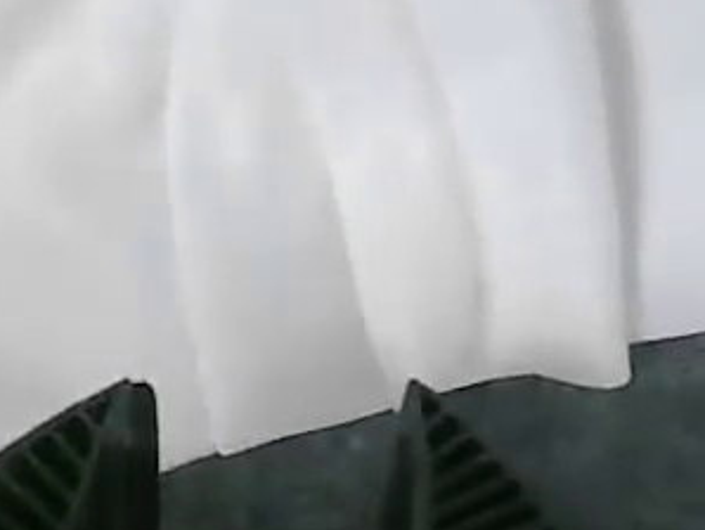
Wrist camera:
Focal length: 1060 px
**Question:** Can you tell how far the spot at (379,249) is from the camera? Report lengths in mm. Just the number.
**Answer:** 162

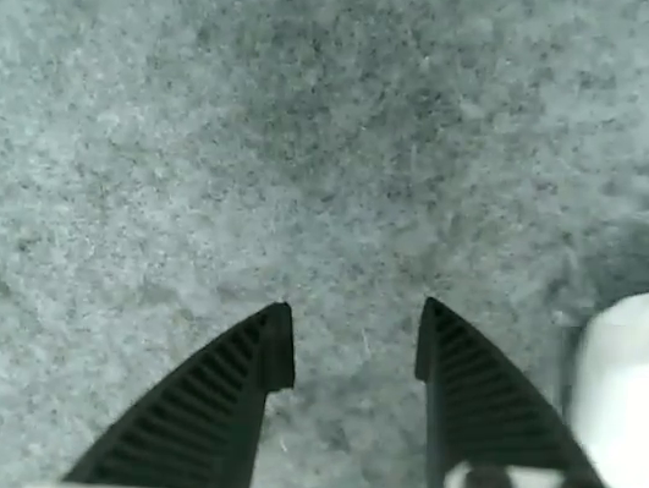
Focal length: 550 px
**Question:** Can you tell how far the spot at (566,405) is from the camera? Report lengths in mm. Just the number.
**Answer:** 173

